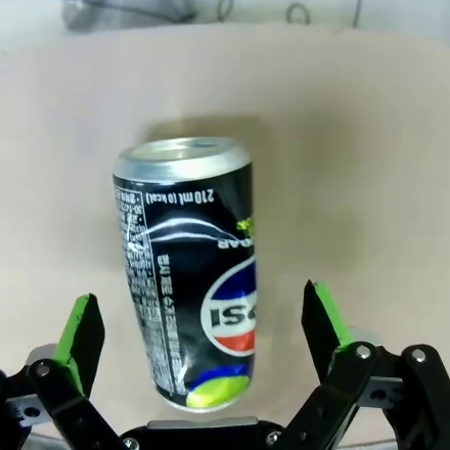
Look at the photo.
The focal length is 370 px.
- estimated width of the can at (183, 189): 0.047 metres.
